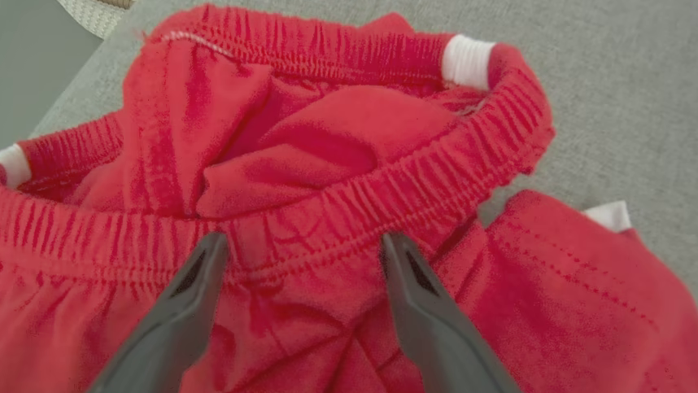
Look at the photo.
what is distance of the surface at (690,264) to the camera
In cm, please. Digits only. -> 13.3
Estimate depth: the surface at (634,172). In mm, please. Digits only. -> 141
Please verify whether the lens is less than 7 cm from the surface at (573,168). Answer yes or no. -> no
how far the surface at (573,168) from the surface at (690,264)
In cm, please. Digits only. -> 4.5
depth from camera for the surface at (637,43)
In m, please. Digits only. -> 0.162
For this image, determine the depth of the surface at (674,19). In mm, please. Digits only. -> 170
